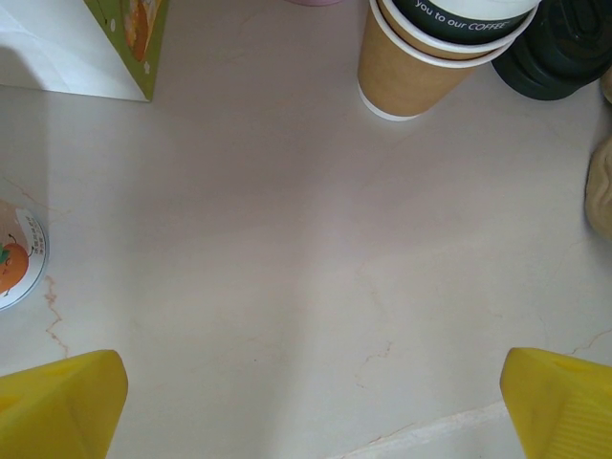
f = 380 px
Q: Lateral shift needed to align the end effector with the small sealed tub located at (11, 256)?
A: left 171 millimeters
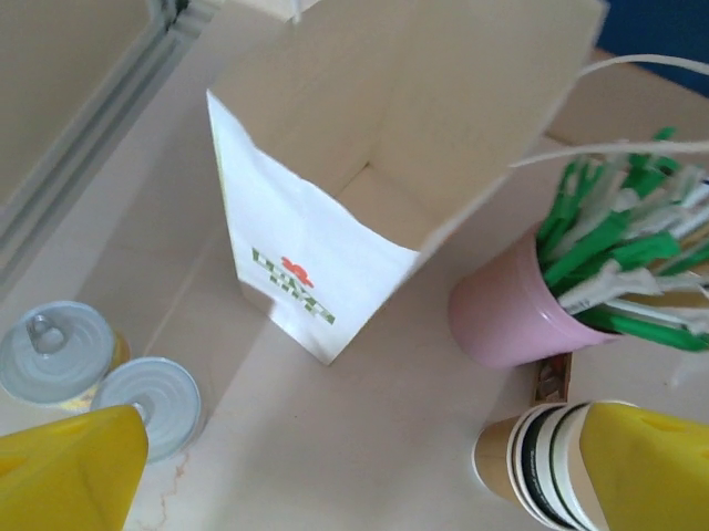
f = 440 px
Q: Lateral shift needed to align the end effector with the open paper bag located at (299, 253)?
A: left 33 millimeters
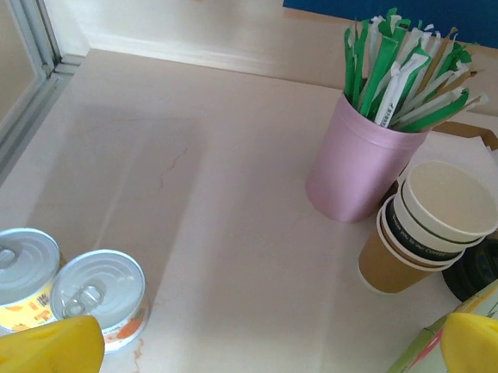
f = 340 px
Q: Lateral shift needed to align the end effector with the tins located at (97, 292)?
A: left 146 millimeters
